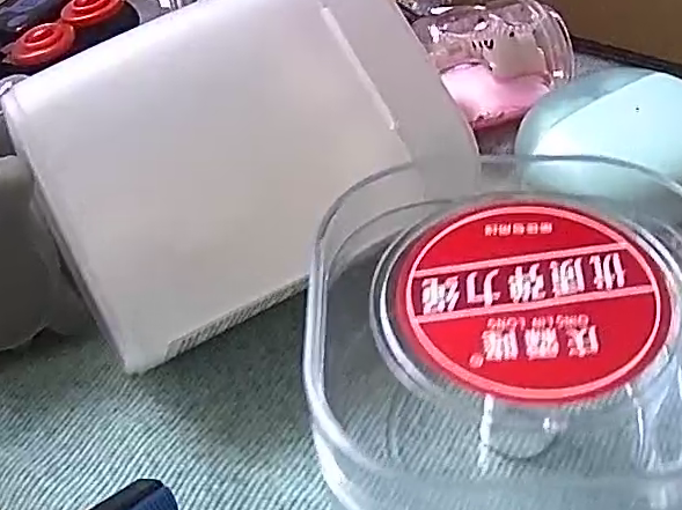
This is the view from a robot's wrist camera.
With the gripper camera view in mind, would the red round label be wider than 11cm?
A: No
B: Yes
A
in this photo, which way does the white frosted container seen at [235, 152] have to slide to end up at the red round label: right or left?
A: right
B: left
A
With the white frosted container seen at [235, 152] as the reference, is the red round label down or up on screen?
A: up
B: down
B
